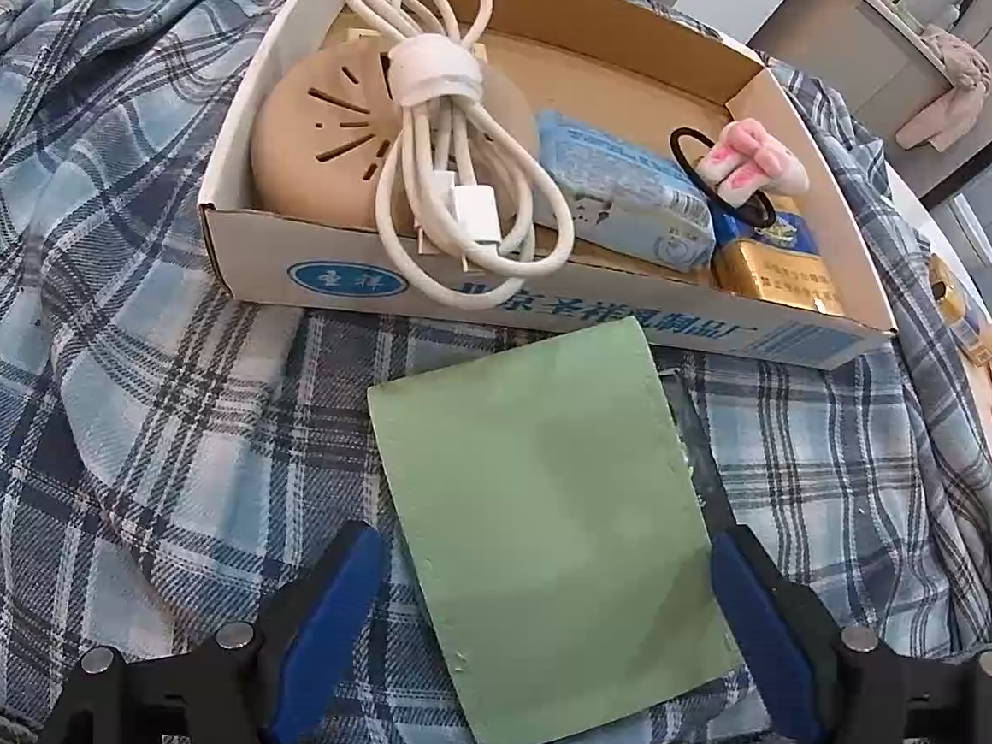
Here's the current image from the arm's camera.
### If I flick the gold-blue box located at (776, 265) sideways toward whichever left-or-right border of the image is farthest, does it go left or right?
left

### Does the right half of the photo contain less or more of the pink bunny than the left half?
more

